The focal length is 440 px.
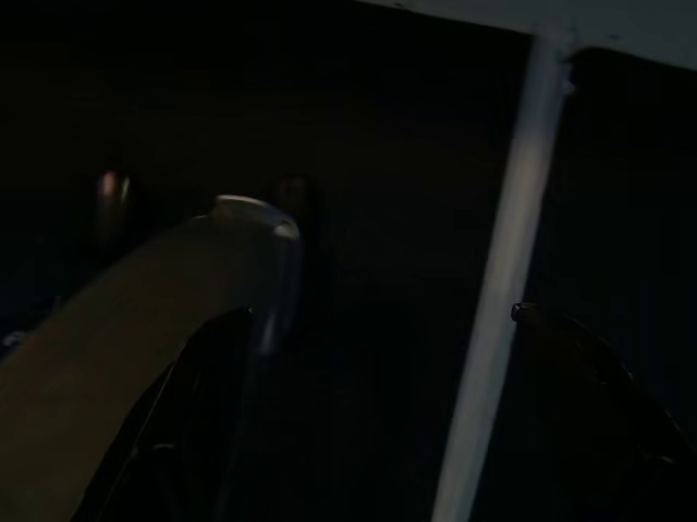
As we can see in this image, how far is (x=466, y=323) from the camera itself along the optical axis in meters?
0.629

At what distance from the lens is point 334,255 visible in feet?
2.017

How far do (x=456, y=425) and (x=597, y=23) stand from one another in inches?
23.63

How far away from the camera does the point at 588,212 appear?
601mm

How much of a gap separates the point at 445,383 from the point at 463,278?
0.163 metres

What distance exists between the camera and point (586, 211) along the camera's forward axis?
600 mm

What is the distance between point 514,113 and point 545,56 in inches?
3.28

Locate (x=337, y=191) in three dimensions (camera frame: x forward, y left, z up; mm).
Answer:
(602, 15, 78)

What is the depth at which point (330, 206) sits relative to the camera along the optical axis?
605 mm

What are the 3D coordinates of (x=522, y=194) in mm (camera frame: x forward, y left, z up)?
(599, -243, 75)

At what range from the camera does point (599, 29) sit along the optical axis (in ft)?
1.873

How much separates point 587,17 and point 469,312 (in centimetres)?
42.7

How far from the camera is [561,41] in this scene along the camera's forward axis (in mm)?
572

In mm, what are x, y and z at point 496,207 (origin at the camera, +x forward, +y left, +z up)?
(603, -207, 57)

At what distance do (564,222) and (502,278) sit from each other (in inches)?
4.58

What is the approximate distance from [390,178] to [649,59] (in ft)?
1.251

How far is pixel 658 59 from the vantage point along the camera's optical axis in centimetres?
57.5

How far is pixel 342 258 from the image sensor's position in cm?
61.6
